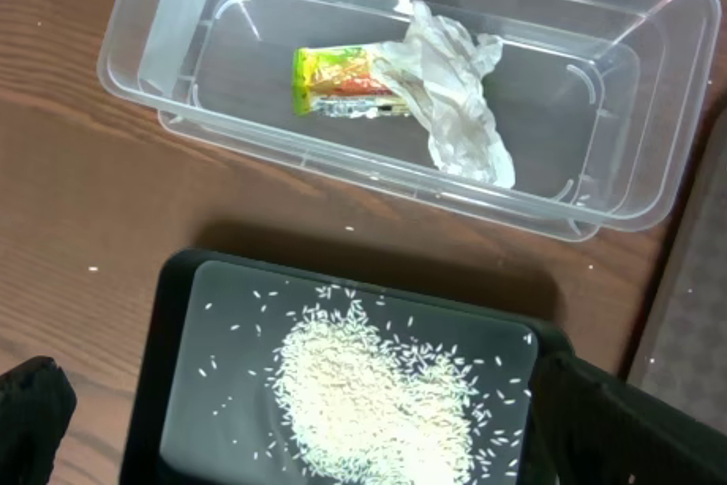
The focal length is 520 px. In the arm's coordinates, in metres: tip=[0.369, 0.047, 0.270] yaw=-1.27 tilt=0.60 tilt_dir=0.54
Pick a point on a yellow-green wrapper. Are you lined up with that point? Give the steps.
Yellow-green wrapper: at (342, 82)
Spot straight below the gripper: (353, 295)
Offset right in the image ~ -0.007 m
Offset up in the image ~ 0.147 m
Image right, in the arm's axes = (cos(yaw), sin(yaw)) = (cos(-1.27), sin(-1.27)) = (0.296, -0.955)
Image up, in the arm's axes = (-sin(yaw), cos(yaw)) = (0.955, 0.296)
Move = offset right * image right + offset up * image up = -0.007 * (0.296, -0.955) + 0.147 * (0.955, 0.296) = (0.138, 0.050) m
Goal = tip + move = (0.369, 0.047) + (0.138, 0.050) = (0.507, 0.097) m
Length of the move = sqrt(0.138**2 + 0.050**2) = 0.147 m
Lined up (within 0.02 m)? 0.147 >= 0.02, so no
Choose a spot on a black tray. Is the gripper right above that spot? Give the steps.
Black tray: at (180, 375)
Spot straight below the gripper: (353, 295)
Offset right in the image ~ -0.129 m
Offset up in the image ~ -0.062 m
Image right, in the arm's axes = (cos(yaw), sin(yaw)) = (cos(-1.27), sin(-1.27)) = (0.296, -0.955)
Image up, in the arm's axes = (-sin(yaw), cos(yaw)) = (0.955, 0.296)
Move = offset right * image right + offset up * image up = -0.129 * (0.296, -0.955) + (-0.062) * (0.955, 0.296) = (-0.097, 0.105) m
Goal = tip + move = (0.369, 0.047) + (-0.097, 0.105) = (0.272, 0.152) m
Length of the move = sqrt((-0.097)**2 + 0.105**2) = 0.143 m
Lined up (within 0.02 m)? 0.143 >= 0.02, so no
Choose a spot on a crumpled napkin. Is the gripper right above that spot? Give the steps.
Crumpled napkin: at (457, 97)
Spot straight below the gripper: (353, 295)
Offset right in the image ~ 0.066 m
Offset up in the image ~ 0.126 m
Image right, in the arm's axes = (cos(yaw), sin(yaw)) = (cos(-1.27), sin(-1.27)) = (0.296, -0.955)
Image up, in the arm's axes = (-sin(yaw), cos(yaw)) = (0.955, 0.296)
Move = offset right * image right + offset up * image up = 0.066 * (0.296, -0.955) + 0.126 * (0.955, 0.296) = (0.140, -0.026) m
Goal = tip + move = (0.369, 0.047) + (0.140, -0.026) = (0.509, 0.021) m
Length of the move = sqrt(0.140**2 + (-0.026)**2) = 0.142 m
Lined up (within 0.02 m)? 0.142 >= 0.02, so no
